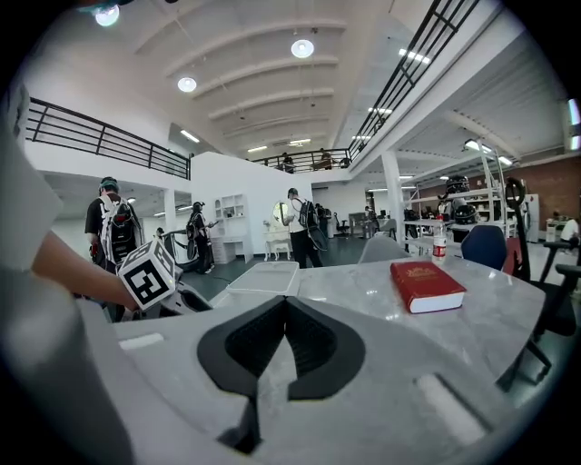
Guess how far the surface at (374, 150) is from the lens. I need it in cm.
I'd say 288.4 cm.

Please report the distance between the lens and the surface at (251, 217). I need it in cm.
379.3 cm, roughly.

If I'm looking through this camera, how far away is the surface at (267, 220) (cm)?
Roughly 376.8 cm.

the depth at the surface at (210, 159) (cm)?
377.1 cm.

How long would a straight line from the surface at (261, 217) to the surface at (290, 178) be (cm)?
Roughly 134.3 cm.

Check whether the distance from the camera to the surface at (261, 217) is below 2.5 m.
no

